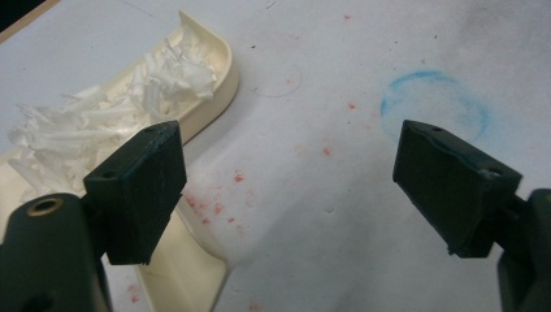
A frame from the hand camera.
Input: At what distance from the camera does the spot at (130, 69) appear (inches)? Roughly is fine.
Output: 8 inches from the camera.
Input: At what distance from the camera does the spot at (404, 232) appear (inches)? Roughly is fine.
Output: 4 inches from the camera.
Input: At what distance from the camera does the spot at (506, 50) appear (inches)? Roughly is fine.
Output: 5 inches from the camera.
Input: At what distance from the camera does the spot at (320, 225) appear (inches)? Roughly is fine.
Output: 5 inches from the camera.
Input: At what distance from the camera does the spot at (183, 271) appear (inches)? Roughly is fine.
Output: 5 inches from the camera.
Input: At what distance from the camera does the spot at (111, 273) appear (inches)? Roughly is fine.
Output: 5 inches from the camera.
